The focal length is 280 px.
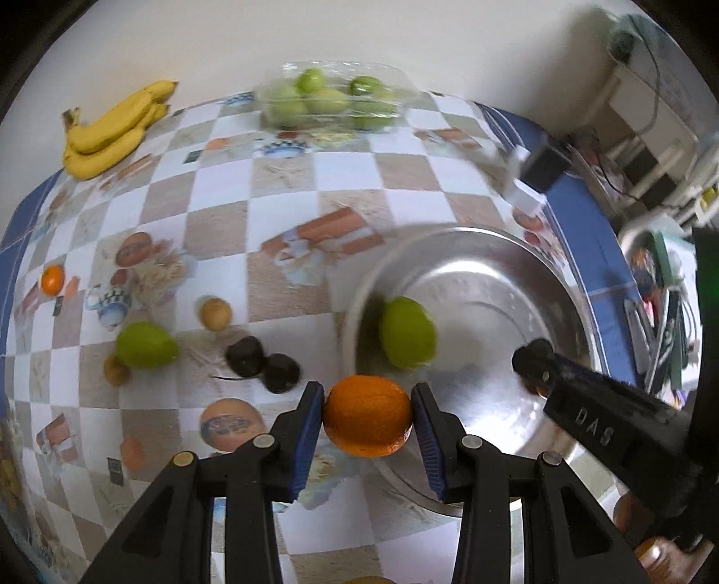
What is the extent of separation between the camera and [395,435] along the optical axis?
10.8 centimetres

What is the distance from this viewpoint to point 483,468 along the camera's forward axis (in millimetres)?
66

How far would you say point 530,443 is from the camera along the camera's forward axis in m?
0.20

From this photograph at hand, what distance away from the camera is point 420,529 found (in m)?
0.16

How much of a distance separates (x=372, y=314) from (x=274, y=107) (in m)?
0.27

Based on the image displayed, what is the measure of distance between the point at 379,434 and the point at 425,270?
154mm

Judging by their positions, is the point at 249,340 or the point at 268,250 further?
the point at 268,250

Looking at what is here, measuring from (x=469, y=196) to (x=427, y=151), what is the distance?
0.08 metres

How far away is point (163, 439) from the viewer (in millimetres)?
159

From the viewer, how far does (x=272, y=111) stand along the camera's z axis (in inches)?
9.57

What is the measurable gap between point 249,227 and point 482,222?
23.5 cm

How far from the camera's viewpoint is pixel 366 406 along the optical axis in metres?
0.11

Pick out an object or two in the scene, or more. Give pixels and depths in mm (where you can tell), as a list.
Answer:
- steel bowl (530, 251): 222 mm
- small orange (52, 279)
- green fruit (146, 344): 153 mm

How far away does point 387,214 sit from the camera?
0.25 metres

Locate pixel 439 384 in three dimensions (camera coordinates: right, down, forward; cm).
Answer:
(5.9, 5.3, 20.5)

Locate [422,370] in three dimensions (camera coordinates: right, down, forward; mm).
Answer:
(45, 42, 206)

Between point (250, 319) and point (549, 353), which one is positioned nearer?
point (549, 353)

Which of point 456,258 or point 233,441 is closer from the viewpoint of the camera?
point 233,441
